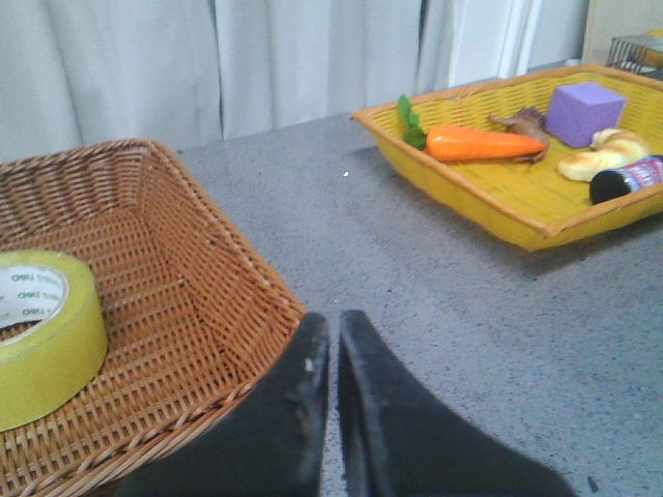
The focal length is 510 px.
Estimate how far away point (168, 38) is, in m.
0.536
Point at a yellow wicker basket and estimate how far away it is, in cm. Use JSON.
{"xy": [510, 214], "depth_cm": 40.7}
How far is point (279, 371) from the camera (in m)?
0.084
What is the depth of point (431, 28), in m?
0.776
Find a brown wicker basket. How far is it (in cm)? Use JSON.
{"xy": [201, 316], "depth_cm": 36.9}
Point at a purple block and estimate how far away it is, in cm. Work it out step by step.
Position in the image: (583, 109)
Edges: (551, 100), (611, 127)
Size in the image = sqrt((611 - 551)**2 + (127 - 100)**2) = 66 px
Physical size ~ 8.1 cm
Distance from the camera = focal length * physical size / size in the image = 510 * 8.1 / 66 = 62.6 cm
